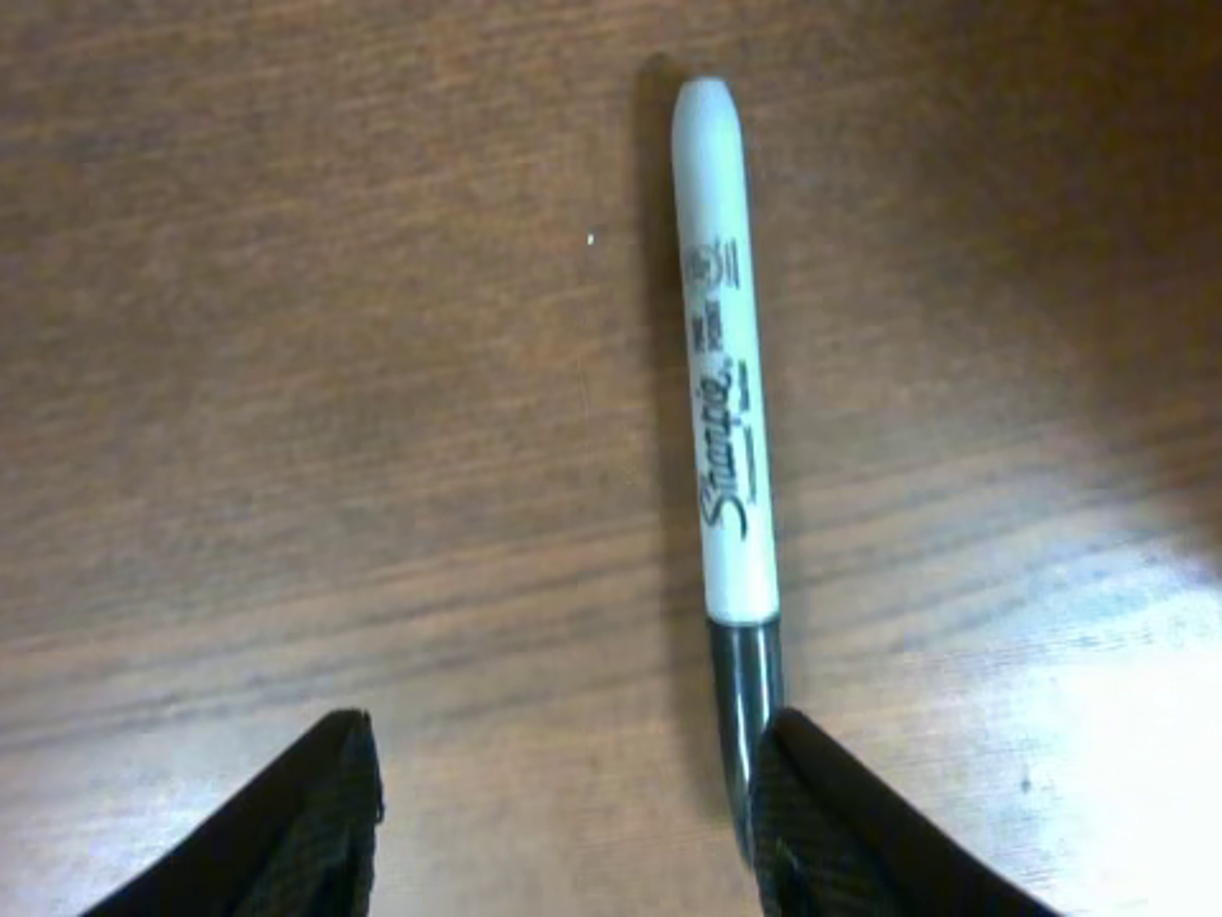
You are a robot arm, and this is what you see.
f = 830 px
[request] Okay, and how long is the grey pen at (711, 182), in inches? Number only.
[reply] 4.4
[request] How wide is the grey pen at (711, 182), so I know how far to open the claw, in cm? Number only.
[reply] 1.2
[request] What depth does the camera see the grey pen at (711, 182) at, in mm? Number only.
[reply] 127
